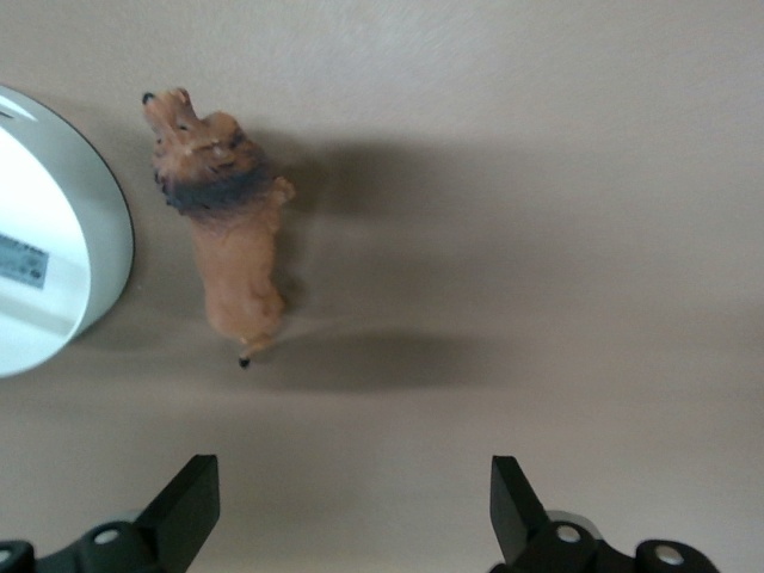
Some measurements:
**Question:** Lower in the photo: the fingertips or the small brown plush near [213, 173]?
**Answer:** the fingertips

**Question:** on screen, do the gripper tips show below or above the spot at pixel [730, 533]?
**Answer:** above

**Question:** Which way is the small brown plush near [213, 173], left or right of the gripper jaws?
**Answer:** left

